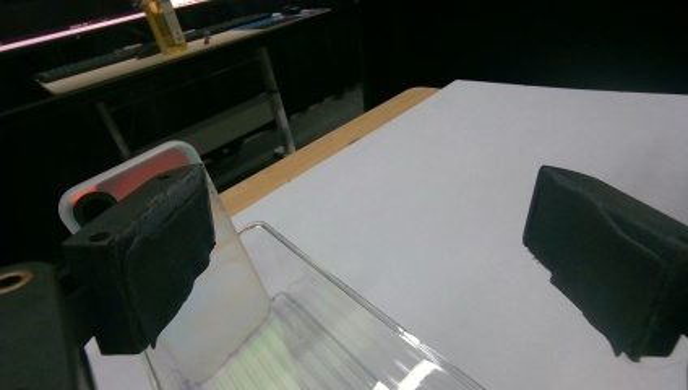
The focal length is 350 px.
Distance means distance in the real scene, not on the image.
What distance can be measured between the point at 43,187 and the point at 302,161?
52.52 inches

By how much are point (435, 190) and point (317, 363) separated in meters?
0.217

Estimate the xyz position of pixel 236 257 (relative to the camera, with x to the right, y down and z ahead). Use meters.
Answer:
(-0.073, 0.042, 0.239)

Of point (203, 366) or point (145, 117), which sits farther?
point (145, 117)

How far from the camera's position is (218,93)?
1.787 meters

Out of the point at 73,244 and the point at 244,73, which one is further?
the point at 244,73

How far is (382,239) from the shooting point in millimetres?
328

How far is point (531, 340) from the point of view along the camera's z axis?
0.222 metres

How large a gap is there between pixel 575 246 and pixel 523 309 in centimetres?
18.8

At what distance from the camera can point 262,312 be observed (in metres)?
0.265

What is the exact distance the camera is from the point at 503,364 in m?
0.212

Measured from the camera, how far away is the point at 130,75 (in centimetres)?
90.3

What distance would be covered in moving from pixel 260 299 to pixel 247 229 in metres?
0.055

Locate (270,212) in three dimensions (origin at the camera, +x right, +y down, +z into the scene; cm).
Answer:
(-8.4, 1.9, 39.9)

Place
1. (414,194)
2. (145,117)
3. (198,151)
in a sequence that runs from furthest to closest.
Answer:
(198,151) → (145,117) → (414,194)

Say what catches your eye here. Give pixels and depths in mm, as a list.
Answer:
- tray (341,342): 245 mm
- case (122,173): 181 mm

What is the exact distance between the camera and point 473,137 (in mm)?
459

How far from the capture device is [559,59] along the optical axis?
86.5 cm
